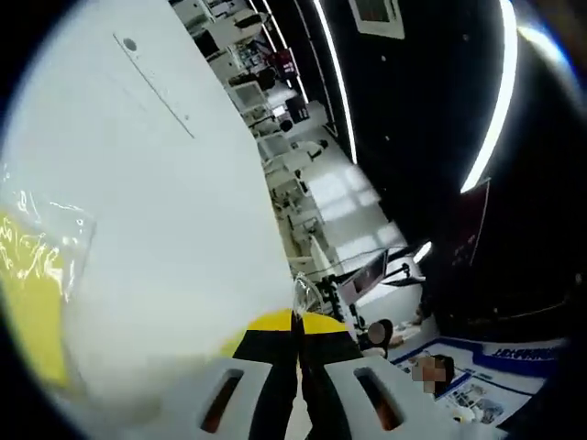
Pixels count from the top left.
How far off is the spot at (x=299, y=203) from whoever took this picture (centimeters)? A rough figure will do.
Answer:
Around 490 cm
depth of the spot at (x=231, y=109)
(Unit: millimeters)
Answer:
Around 694 mm
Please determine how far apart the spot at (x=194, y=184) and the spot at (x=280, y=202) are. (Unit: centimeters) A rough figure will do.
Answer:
Around 434 cm
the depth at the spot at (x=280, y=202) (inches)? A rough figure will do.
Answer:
Around 180 in
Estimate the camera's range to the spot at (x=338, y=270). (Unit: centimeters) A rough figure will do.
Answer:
Around 439 cm
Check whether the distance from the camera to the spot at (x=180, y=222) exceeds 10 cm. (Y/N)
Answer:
Y
